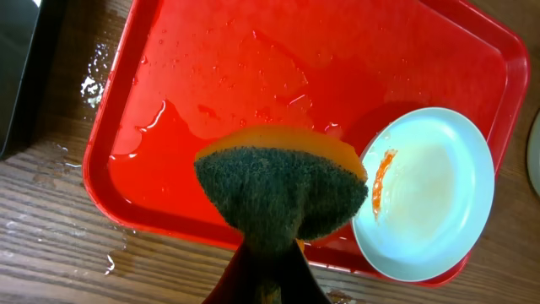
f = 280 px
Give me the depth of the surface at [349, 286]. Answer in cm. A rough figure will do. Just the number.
29
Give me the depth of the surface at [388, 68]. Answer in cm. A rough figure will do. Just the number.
28
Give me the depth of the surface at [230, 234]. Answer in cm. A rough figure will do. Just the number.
25
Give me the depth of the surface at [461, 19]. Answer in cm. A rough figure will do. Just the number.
29
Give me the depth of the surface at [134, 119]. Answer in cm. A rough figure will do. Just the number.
22
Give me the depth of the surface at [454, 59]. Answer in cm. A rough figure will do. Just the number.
30
